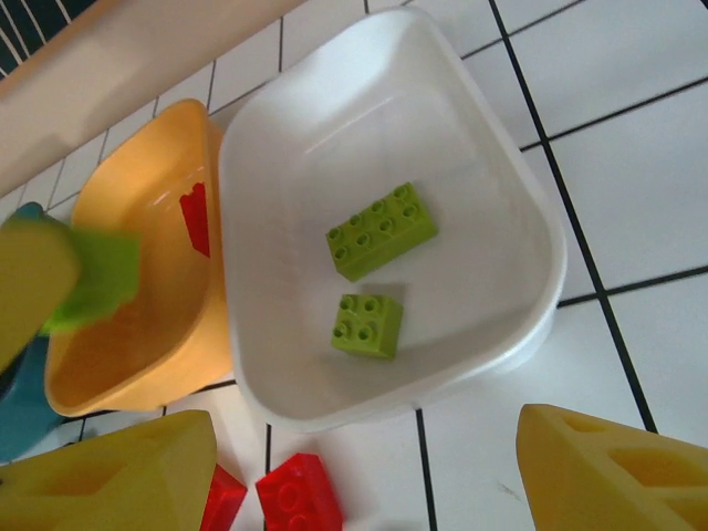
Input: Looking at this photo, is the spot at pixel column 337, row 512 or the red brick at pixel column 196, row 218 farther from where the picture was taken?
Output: the red brick at pixel column 196, row 218
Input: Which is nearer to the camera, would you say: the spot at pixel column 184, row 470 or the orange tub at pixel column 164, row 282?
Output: the spot at pixel column 184, row 470
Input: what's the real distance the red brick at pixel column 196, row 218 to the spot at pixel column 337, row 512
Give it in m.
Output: 0.248 m
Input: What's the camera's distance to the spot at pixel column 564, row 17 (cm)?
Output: 28.4 cm
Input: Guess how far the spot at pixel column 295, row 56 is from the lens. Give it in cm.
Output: 42.9 cm
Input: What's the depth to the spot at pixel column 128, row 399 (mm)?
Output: 274 mm
